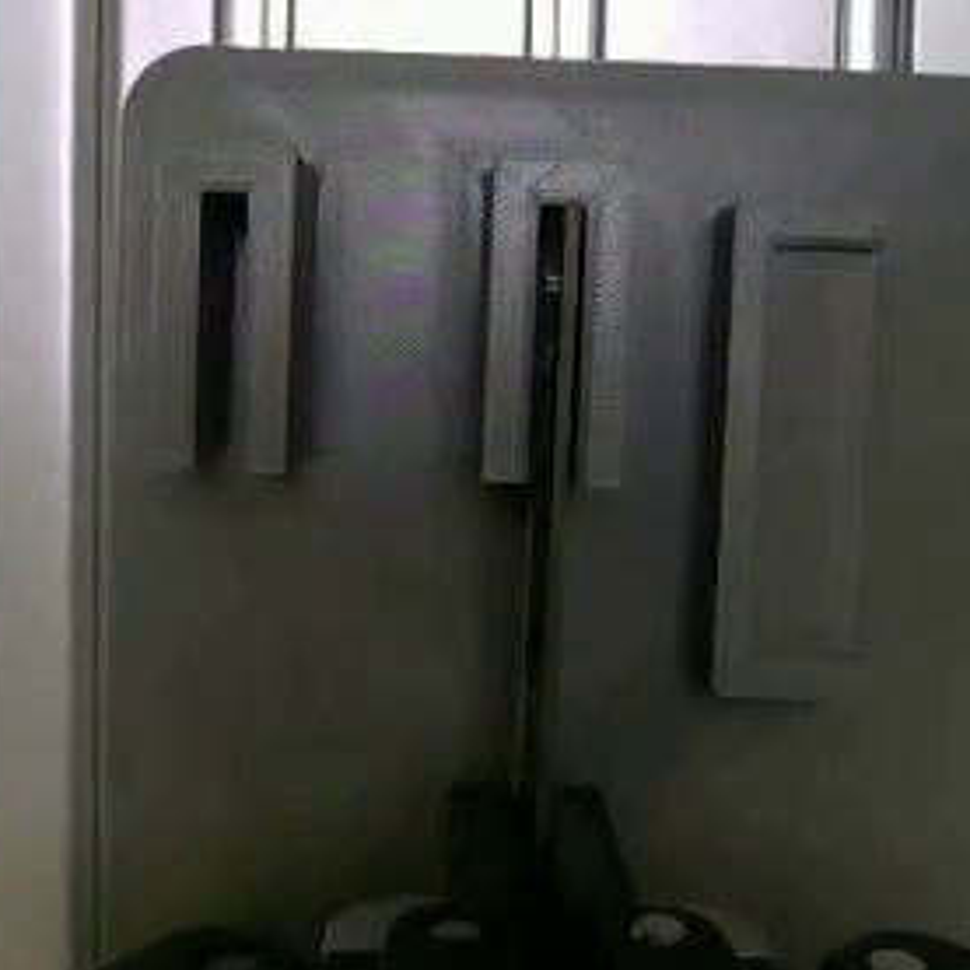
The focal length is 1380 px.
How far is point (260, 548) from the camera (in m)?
0.171
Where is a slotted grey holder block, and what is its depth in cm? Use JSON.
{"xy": [558, 323], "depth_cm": 15.4}
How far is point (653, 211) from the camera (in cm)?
16.8
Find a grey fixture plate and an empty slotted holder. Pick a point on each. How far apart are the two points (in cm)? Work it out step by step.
Grey fixture plate: at (947, 814), depth ≈ 17.2 cm
Empty slotted holder: at (229, 323), depth ≈ 15.4 cm
Offset in the image plane ≈ 10.6 cm
Depth offset = 17.2 − 15.4 = 1.8 cm
Straight-line distance = √(offset in the image plane² + depth offset²) = √(10.6² + 1.8²) = 10.8 cm
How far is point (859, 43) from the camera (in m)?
0.176
